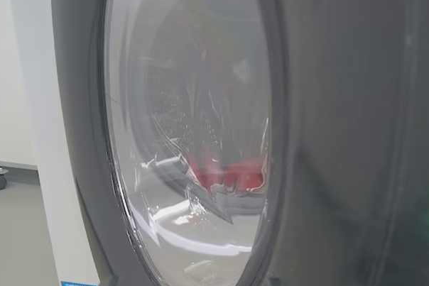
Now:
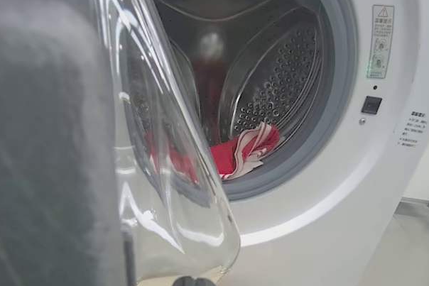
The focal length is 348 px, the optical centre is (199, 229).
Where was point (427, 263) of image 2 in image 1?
out of view
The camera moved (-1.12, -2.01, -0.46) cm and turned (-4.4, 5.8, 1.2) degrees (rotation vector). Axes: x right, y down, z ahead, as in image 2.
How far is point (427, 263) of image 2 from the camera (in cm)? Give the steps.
In image 1: out of view, so can't triangulate
Depth by eye ≈ 94.1 cm
